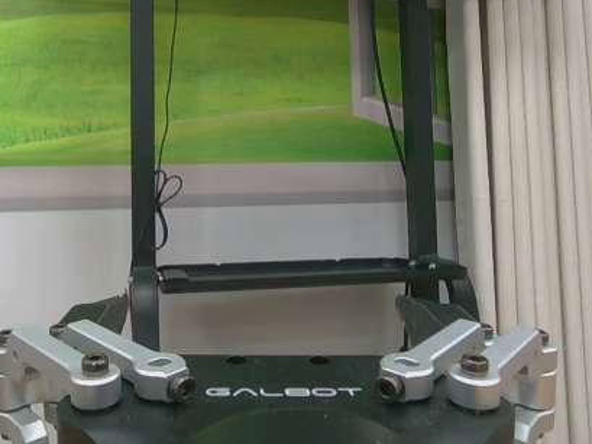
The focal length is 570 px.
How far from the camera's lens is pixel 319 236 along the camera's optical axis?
45.25 inches

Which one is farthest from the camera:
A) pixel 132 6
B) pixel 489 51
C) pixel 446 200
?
pixel 446 200

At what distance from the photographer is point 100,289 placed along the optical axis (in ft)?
3.445

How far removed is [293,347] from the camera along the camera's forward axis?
1122 millimetres

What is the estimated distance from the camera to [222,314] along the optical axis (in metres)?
1.107

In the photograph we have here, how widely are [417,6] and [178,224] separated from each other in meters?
0.617

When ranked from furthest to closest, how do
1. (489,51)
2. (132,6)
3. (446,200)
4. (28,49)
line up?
(446,200) > (489,51) > (28,49) > (132,6)

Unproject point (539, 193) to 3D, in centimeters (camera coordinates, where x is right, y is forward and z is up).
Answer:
(45.1, 110.3, 5.6)

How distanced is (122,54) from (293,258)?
1.711 feet

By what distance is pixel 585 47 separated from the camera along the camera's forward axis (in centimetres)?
112.2

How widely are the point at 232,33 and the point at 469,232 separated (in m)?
0.598

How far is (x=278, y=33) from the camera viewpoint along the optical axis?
1.119 m

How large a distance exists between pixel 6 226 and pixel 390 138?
77.2 cm

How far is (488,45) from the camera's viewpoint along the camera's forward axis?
1.090 m

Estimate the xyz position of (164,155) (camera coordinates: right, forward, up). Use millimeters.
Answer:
(-255, 1071, 128)

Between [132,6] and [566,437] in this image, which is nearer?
[132,6]

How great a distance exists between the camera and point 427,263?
102.9 centimetres

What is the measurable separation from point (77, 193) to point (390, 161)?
2.053 ft

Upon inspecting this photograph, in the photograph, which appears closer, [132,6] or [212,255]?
[132,6]

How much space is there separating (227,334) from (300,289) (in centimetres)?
16.7

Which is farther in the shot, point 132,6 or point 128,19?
point 128,19

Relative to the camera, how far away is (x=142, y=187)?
931mm

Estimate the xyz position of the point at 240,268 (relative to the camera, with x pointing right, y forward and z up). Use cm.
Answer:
(-9.9, 101.3, -8.2)
